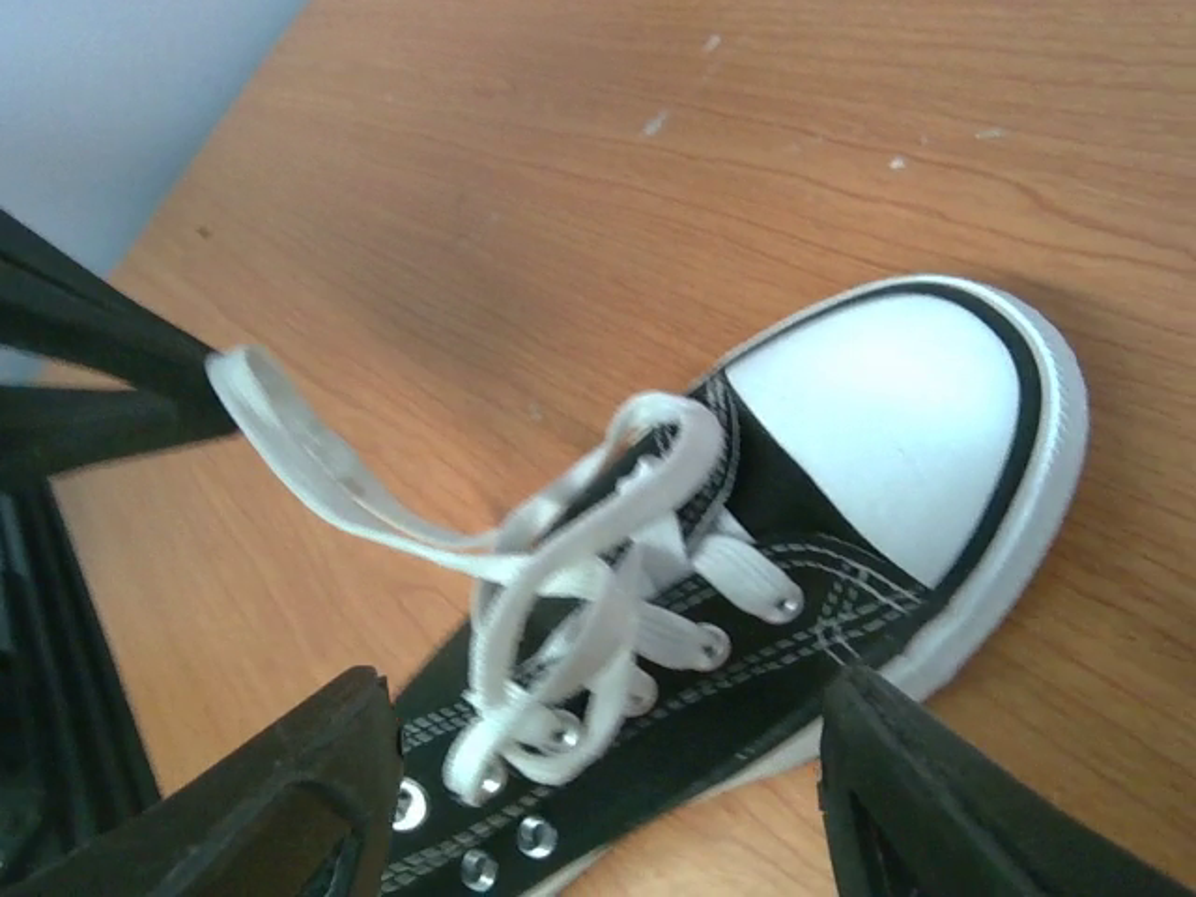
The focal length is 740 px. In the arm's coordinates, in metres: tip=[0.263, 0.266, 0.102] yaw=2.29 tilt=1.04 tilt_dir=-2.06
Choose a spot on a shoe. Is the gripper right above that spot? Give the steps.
Shoe: at (853, 496)
Going straight down, the gripper lands at: (768, 750)
Gap right in the picture ≈ 0.026 m
Gap up in the picture ≈ 0.044 m
Picture right, in the arm's axes = (cos(yaw), sin(yaw)) = (cos(2.29), sin(2.29)) = (-0.659, 0.752)
Picture up, in the arm's axes = (-sin(yaw), cos(yaw)) = (-0.752, -0.659)
Move = gap right * picture right + gap up * picture up = 0.026 * (-0.659, 0.752) + 0.044 * (-0.752, -0.659) = (-0.050, -0.009) m
Goal = tip + move = (0.263, 0.266) + (-0.050, -0.009) = (0.213, 0.257) m
Length of the move = sqrt((-0.050)^2 + (-0.009)^2) = 0.051 m
Lined up (within 0.02 m)? 0.051 >= 0.02, so no
